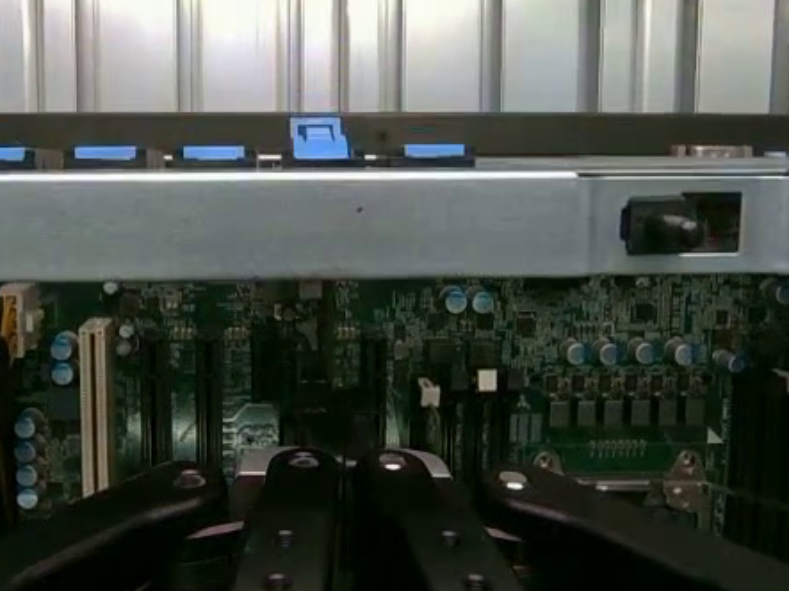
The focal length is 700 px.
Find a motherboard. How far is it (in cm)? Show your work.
Position in the image: (597, 381)
Edges: (16, 402), (731, 402)
Apparent span = 731 - 16 = 715 px
Physical span ≈ 27.3 cm
Depth = focal length × physical span / apparent span = 700 × 27.3 / 715 = 26.7 cm
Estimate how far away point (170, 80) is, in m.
0.272
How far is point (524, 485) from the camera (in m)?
0.102
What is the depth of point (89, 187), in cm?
10.8
